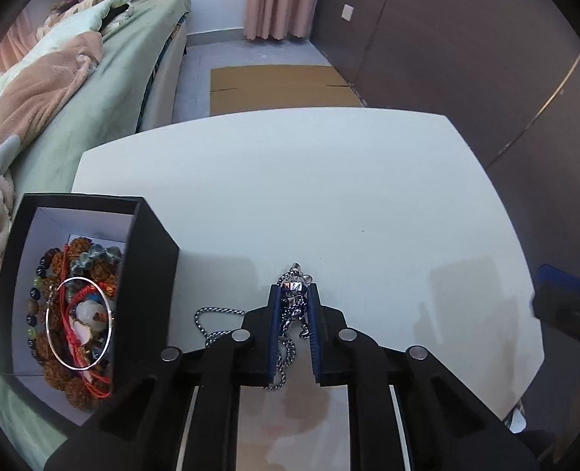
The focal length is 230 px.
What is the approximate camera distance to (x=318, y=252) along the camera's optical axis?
146 millimetres

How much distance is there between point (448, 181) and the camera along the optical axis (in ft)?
0.622

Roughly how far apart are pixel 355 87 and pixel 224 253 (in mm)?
1163

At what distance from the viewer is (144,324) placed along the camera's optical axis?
8.3 cm

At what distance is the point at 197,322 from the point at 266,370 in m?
0.069

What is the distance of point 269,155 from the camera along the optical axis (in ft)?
0.558

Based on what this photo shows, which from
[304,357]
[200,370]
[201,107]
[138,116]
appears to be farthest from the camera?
[201,107]

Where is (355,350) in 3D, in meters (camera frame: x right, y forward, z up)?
(0.022, 0.070, -0.039)

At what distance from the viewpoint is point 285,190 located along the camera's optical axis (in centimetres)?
16.0

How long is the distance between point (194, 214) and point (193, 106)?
91.5 cm

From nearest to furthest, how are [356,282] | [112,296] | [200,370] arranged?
[200,370]
[112,296]
[356,282]

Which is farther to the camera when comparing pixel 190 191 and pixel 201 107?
pixel 201 107

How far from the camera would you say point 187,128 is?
172 mm

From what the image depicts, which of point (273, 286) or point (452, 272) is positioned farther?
point (452, 272)

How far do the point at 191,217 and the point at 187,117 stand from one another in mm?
858

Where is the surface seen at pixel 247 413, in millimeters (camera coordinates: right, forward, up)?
(-24, 101, -101)

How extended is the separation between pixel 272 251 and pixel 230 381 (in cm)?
9.2

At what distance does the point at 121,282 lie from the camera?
6.6 centimetres

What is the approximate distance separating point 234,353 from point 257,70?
4.138 feet

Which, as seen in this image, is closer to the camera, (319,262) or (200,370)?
(200,370)

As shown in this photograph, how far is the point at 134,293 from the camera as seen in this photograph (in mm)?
75

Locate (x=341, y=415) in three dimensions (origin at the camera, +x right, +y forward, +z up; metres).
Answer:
(0.031, 0.106, -0.109)

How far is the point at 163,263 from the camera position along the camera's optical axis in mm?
106
